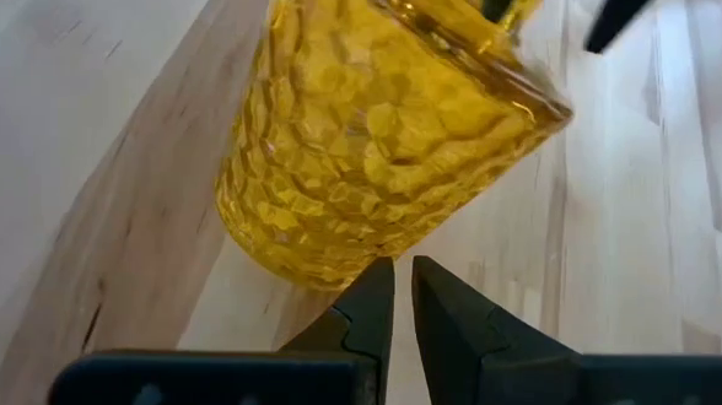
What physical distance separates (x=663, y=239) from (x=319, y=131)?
0.763 ft

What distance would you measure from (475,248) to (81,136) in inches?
5.81

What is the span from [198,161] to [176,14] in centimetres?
6.1

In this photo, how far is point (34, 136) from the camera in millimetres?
119

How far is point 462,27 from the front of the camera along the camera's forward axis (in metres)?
0.07

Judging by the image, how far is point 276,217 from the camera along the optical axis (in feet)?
0.33

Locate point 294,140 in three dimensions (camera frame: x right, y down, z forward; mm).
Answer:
(-14, -13, 82)

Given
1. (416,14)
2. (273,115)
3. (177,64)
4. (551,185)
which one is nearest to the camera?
(416,14)

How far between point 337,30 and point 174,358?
0.178 feet

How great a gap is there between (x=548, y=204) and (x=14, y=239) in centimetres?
20.5

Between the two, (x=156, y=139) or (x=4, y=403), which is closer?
(x=4, y=403)

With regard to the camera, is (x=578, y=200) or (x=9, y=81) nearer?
(x=9, y=81)

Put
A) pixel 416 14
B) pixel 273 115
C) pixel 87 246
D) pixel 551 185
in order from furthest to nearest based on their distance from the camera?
1. pixel 551 185
2. pixel 87 246
3. pixel 273 115
4. pixel 416 14

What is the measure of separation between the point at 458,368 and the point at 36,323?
10.9 cm

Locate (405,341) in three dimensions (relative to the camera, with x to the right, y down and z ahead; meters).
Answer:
(0.016, 0.050, 0.142)

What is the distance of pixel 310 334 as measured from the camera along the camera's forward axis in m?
0.06

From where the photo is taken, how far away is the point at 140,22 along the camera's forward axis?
5.65 inches

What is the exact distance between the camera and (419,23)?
0.204ft

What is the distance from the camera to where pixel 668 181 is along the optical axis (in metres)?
0.24

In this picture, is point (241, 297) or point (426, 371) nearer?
point (426, 371)

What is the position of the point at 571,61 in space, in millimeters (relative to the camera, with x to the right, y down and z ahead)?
(130, -87, 242)

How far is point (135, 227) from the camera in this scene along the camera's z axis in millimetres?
121

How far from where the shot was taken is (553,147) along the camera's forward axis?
0.21 metres
